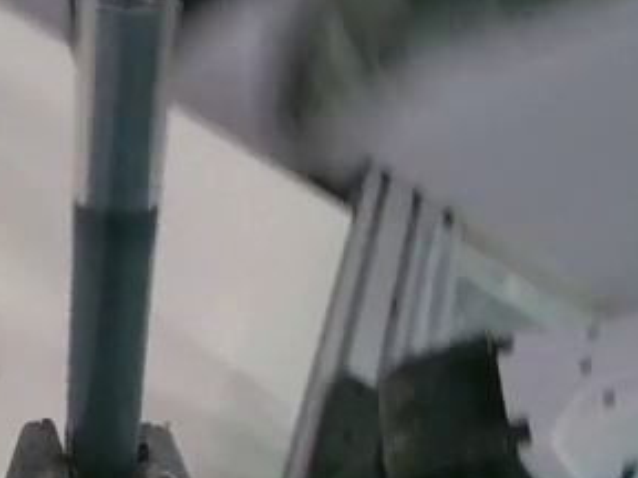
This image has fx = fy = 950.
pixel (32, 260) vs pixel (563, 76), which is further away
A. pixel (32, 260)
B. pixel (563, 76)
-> B.
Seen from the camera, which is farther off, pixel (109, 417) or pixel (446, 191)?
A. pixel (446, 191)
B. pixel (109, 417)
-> A.
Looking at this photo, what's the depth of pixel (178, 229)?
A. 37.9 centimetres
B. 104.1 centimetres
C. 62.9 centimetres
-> C.
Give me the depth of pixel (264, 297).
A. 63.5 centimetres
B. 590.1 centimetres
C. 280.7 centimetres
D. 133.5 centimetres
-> A.
